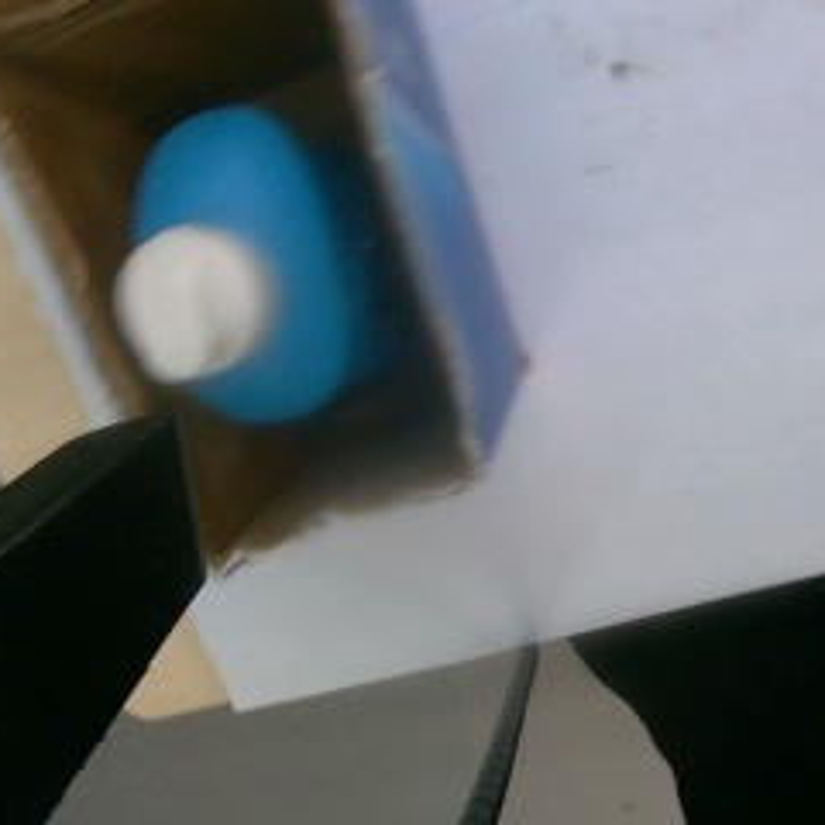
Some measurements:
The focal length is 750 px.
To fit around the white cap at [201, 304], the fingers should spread 3.3 centimeters.
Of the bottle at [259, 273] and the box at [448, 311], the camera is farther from the box.
